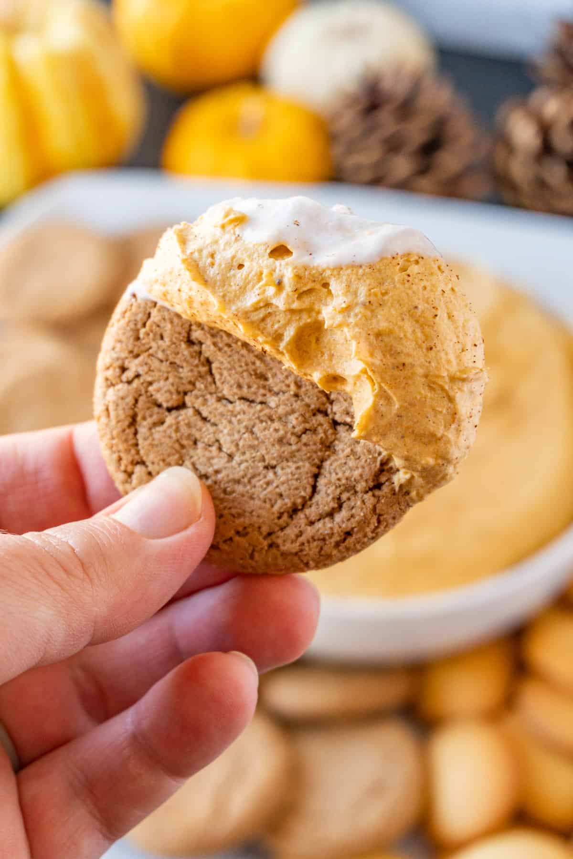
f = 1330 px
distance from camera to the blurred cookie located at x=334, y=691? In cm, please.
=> 34.9
